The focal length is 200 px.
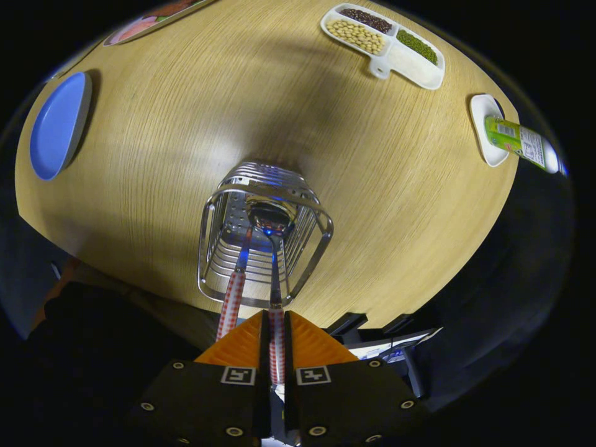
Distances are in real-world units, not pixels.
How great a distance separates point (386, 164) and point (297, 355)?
21.2cm

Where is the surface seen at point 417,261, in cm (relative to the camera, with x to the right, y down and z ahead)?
(19.8, 6.7, 28.9)

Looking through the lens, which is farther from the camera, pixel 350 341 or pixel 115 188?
pixel 350 341

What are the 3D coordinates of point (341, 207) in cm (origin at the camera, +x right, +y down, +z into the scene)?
(4.9, -2.0, 22.1)

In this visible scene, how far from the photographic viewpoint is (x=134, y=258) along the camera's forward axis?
22.9cm

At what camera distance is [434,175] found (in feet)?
0.688

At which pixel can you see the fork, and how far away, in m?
(234,292), 0.128 m

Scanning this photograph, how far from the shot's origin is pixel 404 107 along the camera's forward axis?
0.163 meters

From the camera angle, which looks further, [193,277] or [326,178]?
[193,277]

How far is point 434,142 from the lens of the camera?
0.186 m

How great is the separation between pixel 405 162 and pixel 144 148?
284 mm

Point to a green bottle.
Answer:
(519, 143)

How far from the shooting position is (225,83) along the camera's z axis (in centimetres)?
13.7

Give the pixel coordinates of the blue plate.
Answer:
[56,128]

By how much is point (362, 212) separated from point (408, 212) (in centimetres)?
6.7

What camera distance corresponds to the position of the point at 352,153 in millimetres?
190

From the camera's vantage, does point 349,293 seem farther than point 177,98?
Yes

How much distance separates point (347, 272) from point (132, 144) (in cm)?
33.3

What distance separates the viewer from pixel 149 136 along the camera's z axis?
0.493 ft

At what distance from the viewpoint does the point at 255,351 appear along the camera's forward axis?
8.2cm

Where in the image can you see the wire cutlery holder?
(265, 239)
